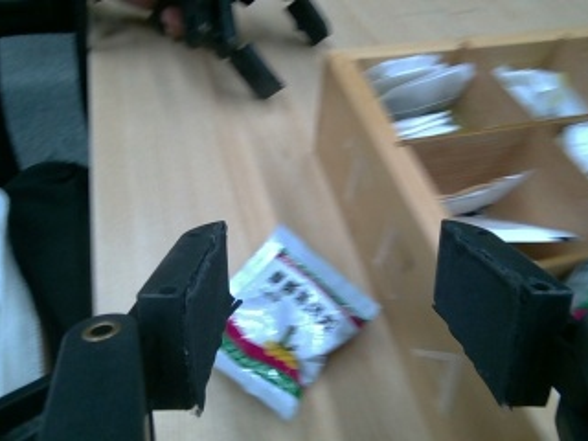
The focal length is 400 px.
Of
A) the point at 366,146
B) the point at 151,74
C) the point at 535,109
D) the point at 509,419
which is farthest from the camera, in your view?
the point at 151,74

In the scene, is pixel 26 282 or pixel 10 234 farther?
pixel 10 234

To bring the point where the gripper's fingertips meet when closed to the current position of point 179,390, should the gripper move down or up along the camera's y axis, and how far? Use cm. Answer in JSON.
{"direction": "down", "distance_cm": 2.4}

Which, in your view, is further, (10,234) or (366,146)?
(10,234)

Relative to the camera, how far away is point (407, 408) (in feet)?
0.586

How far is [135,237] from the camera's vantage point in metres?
0.228

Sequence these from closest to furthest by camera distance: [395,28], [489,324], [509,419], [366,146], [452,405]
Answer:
1. [489,324]
2. [509,419]
3. [452,405]
4. [366,146]
5. [395,28]

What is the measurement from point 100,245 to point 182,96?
138 millimetres

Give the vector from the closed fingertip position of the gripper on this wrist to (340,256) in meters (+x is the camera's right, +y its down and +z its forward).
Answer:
(0.016, 0.014, 0.114)

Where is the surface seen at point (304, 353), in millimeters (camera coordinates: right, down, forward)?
(5, 59, 176)

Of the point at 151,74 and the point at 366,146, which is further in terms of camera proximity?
the point at 151,74

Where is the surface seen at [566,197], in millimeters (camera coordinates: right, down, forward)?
(121, -10, 175)

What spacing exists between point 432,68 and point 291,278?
134 millimetres

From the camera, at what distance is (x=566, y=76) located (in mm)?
238

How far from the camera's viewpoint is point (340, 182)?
231 millimetres

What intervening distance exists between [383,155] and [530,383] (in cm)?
11.4

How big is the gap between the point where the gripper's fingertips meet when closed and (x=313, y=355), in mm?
82

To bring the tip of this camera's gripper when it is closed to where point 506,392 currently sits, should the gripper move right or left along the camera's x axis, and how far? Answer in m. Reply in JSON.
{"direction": "right", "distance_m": 0.029}

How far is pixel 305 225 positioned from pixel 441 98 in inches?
4.19

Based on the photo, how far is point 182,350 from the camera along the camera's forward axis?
0.069 meters

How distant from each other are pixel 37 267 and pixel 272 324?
0.176m

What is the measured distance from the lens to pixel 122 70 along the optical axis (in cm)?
32.2

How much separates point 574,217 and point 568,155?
0.028 m

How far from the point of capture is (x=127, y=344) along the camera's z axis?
0.062m

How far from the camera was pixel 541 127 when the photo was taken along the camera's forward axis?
18.4 cm

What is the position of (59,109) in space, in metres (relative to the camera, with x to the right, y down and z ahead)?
(-0.692, -0.329, 1.182)

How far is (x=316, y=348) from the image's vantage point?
176mm
